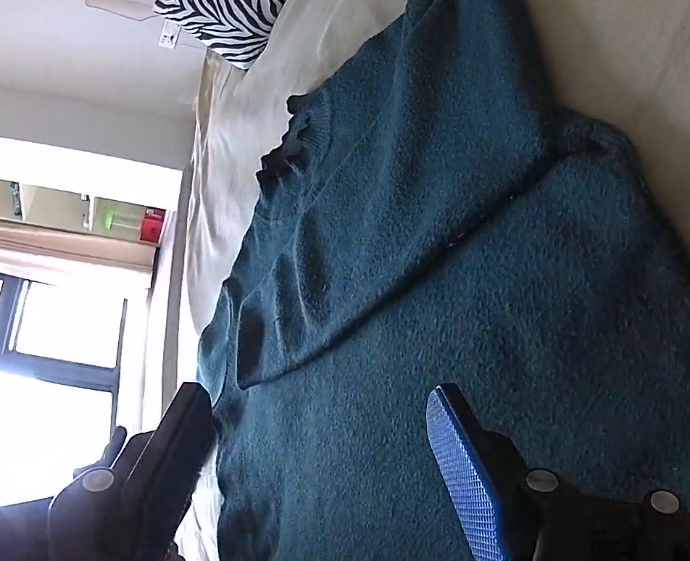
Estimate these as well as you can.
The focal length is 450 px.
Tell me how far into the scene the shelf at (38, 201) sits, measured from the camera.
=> Estimated at 216.4 cm.
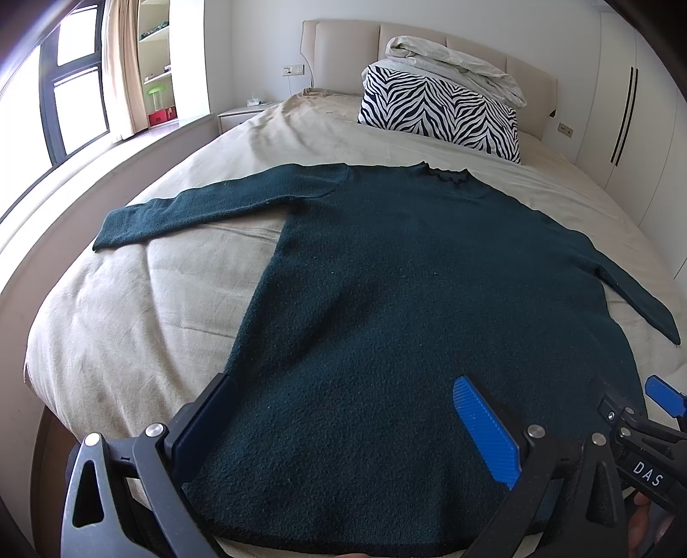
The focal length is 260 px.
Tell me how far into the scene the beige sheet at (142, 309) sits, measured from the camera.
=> Estimated at 19.9 cm.
